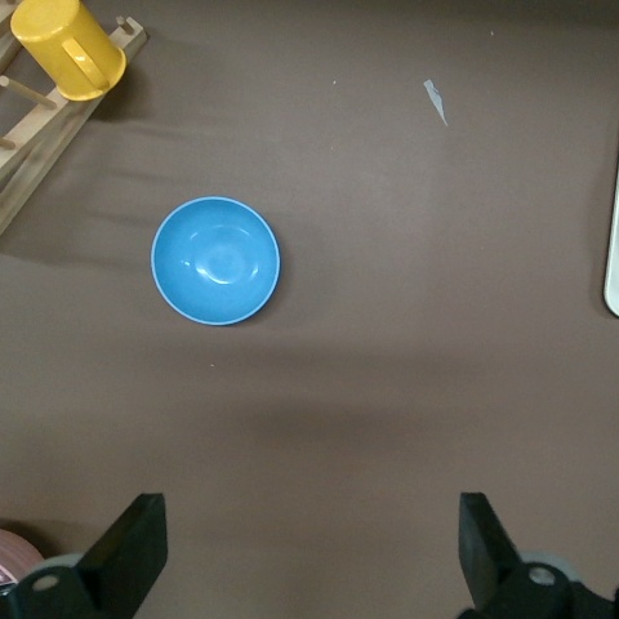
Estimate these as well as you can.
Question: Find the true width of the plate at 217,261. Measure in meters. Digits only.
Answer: 0.135

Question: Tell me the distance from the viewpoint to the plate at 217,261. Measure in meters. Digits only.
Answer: 0.567

